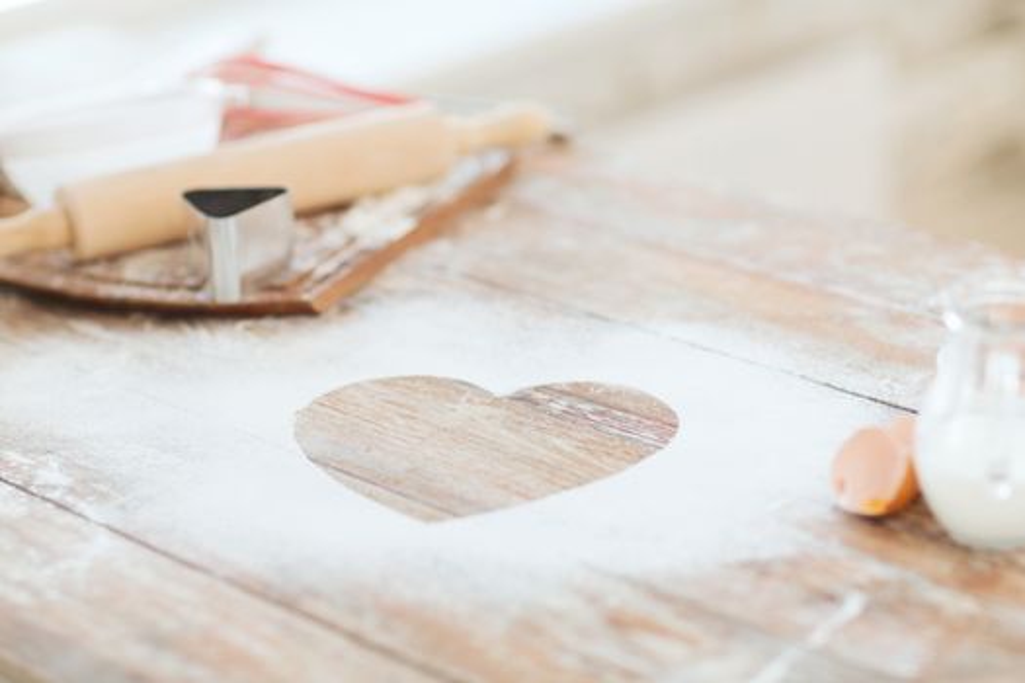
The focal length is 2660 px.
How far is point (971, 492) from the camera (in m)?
1.32
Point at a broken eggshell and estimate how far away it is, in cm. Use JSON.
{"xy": [875, 471], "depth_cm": 138.6}
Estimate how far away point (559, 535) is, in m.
1.38
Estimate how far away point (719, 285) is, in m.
1.67
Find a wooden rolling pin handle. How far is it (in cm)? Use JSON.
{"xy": [502, 127], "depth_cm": 187.5}
